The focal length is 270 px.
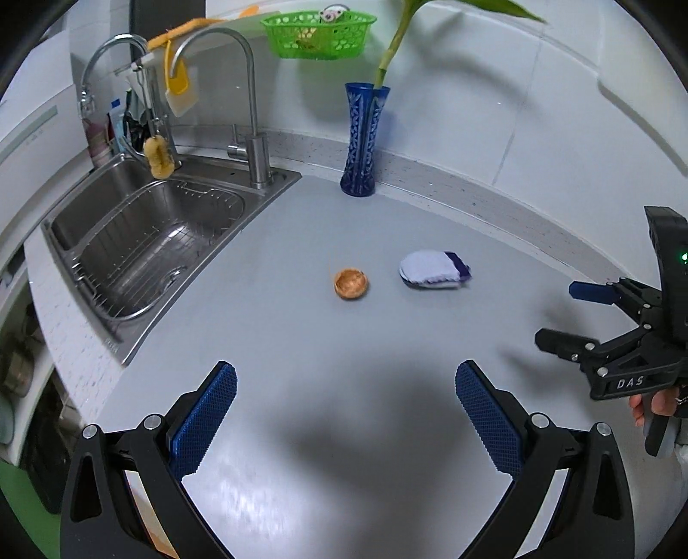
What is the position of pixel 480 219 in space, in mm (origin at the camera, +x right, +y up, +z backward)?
(224, 120, -394)

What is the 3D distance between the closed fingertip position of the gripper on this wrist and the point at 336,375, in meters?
0.108

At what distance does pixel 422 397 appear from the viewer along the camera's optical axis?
0.221 metres

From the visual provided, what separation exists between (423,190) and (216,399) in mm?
421

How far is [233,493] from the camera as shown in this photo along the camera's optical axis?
0.155m

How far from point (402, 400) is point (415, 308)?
0.103 metres

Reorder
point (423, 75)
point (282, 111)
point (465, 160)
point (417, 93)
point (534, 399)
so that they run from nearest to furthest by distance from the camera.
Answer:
point (534, 399), point (423, 75), point (417, 93), point (465, 160), point (282, 111)

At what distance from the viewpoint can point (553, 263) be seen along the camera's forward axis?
0.353m

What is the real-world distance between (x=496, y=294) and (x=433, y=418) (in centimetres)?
18.3

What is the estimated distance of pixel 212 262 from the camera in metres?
0.298

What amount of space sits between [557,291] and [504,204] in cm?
16.3

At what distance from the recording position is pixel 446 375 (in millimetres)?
235

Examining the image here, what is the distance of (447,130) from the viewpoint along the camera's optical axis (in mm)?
321

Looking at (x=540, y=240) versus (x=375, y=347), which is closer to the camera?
(x=375, y=347)

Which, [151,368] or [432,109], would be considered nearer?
[151,368]

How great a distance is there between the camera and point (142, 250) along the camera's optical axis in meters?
0.458

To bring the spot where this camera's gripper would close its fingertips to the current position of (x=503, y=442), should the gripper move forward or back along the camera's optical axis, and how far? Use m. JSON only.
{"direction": "back", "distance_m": 0.067}

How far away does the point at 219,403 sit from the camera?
0.088 m

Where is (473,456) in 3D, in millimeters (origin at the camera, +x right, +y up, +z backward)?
(116, -150, -187)

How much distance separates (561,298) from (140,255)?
2.658 feet

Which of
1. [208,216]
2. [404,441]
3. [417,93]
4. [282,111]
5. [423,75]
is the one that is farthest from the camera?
[208,216]

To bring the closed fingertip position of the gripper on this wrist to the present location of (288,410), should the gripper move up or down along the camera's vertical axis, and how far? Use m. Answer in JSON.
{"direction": "down", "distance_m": 0.067}

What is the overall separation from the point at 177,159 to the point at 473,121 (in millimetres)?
586

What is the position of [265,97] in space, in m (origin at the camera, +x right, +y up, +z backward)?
(-0.152, 0.366, -0.386)

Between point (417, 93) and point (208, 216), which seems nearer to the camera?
point (417, 93)

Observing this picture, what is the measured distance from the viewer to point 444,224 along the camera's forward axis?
1.227 feet

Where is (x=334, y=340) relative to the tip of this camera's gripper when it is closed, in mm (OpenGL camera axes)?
(-11, -12, -120)
